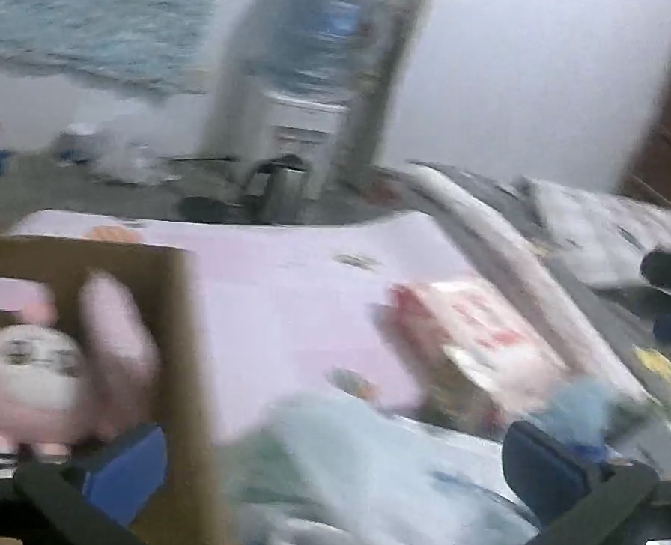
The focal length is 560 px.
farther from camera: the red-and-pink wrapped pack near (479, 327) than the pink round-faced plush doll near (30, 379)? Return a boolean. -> true
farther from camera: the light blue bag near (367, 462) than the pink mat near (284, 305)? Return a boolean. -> false
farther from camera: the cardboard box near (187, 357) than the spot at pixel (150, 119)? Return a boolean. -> false
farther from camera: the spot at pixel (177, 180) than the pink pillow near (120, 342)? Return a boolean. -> true
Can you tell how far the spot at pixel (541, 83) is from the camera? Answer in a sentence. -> The distance between the lens and the spot at pixel (541, 83) is 219.6 centimetres.
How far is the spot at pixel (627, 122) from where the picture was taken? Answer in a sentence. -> From the lens, the spot at pixel (627, 122) is about 253.0 centimetres away.
